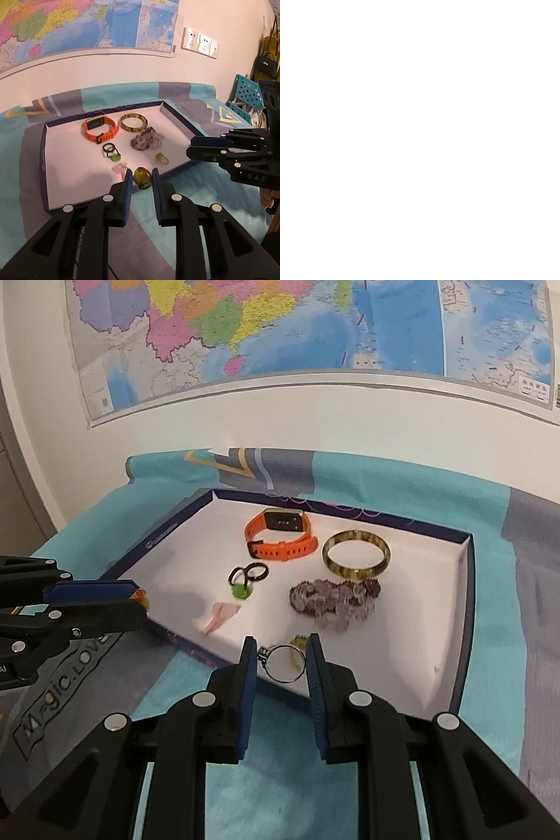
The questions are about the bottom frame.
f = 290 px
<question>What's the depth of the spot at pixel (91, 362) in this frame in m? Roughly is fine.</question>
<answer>~0.45 m</answer>
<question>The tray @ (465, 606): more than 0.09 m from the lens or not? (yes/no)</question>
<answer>yes</answer>
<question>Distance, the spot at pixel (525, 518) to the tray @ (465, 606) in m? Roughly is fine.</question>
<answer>~0.19 m</answer>
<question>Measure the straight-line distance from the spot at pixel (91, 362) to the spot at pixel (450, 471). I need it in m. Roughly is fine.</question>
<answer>~0.74 m</answer>
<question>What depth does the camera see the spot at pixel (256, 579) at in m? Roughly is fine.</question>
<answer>~0.25 m</answer>
